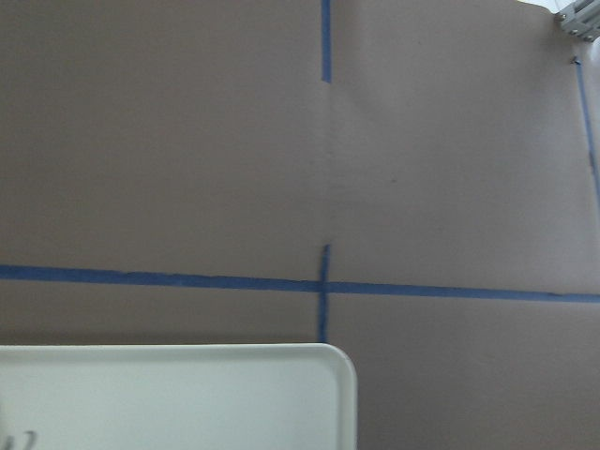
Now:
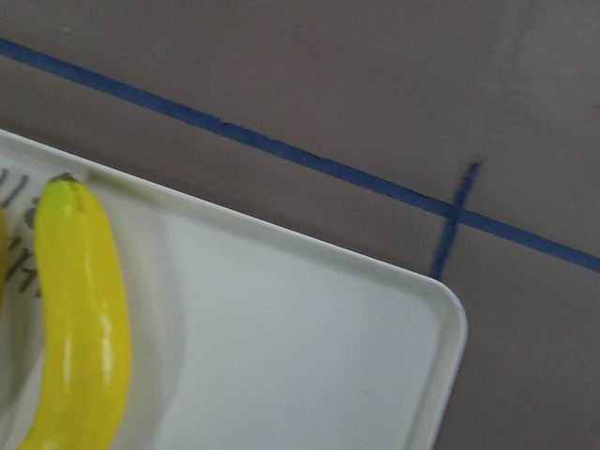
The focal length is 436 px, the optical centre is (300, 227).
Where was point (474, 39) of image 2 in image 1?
[300, 155]
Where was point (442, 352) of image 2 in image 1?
[343, 394]
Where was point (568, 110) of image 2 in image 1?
[376, 188]
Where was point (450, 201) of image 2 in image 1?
[317, 278]
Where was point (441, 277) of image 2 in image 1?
[325, 337]
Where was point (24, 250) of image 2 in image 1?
out of view
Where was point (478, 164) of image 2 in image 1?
[328, 245]
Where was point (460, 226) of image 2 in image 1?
[329, 295]
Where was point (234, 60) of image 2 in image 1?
[120, 219]
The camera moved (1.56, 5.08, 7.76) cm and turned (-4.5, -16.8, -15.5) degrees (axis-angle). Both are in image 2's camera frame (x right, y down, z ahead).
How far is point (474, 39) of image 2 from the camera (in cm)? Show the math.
In image 1: (300, 155)
Lens distortion: small
Corrected for the turn = (300, 155) rotated by (4.5, 16.8, 15.5) degrees = (457, 136)
Disparity in y = 136 - 39 = 97 px
Pixels from centre = 136 - 227 = -91 px
Depth = (focal length · move down - pixels from centre · move ahead) / disparity = (436 · 5.08 - (-91) · 7.76) / 97 = (2214.88 - (-706.16)) / 97 = 2921.04 / 97 = 30.1 cm
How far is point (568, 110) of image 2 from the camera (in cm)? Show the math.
In image 1: (376, 188)
Lens distortion: small
Corrected for the turn = (376, 188) rotated by (4.5, 16.8, 15.5) degrees = (533, 190)
Disparity in y = 190 - 110 = 80 px
Pixels from centre = 190 - 227 = -37 px
Depth = (focal length · move down - pixels from centre · move ahead) / disparity = (436 · 5.08 - (-37) · 7.76) / 80 = (2214.88 - (-287.12)) / 80 = 2502 / 80 = 31.3 cm
